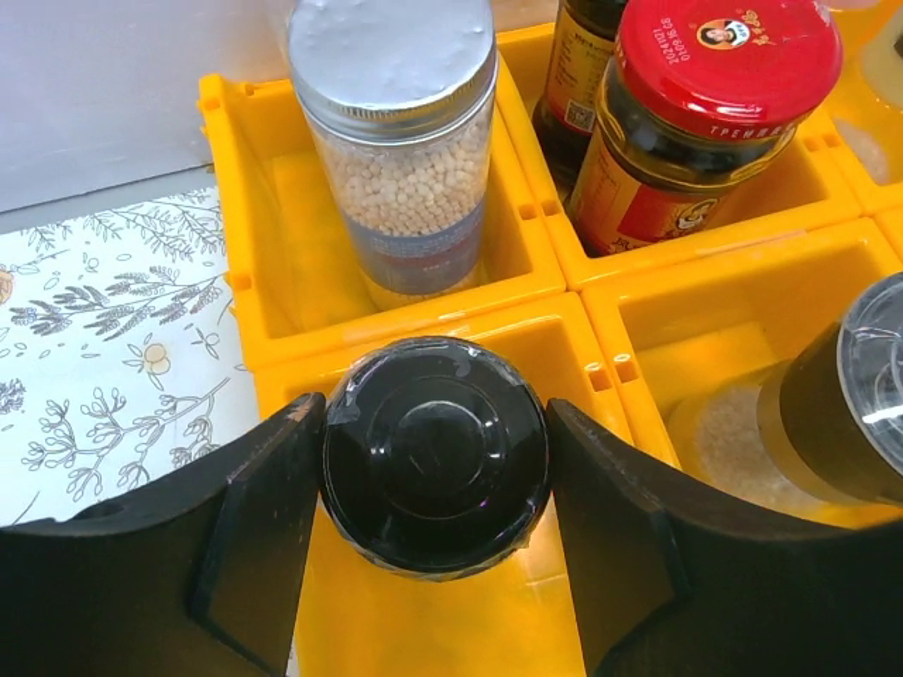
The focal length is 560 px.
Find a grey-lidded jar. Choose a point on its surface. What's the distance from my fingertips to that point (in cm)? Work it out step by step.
Where the fingertips would meet: pixel (435, 410), depth ≈ 14.9 cm
Grey-lidded jar: pixel (392, 76), depth ≈ 14.2 cm
Forward = object depth − fingertip depth = 14.2 − 14.9 = -0.7 cm
Right of the fingertips ≈ -1.1 cm
Down from the fingertips ≈ -8.7 cm
Total distance = √(forward² + right² + down²) = √((-0.7)² + (-1.1)² + (-8.7)²) = 8.8 cm
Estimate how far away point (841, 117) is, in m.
0.24
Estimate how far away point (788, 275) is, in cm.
21.8
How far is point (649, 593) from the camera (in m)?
0.07
